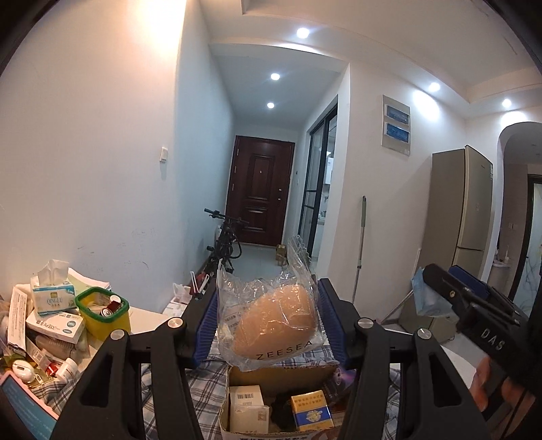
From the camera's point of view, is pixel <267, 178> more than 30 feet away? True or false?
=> False.
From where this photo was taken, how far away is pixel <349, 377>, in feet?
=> Around 0.8 feet.
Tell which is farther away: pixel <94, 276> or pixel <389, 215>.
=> Pixel <389, 215>.
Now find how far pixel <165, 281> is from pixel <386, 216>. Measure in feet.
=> Around 6.1 feet.
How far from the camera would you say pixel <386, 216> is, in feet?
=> Around 5.1 feet.
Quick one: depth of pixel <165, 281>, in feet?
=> Around 4.7 feet.
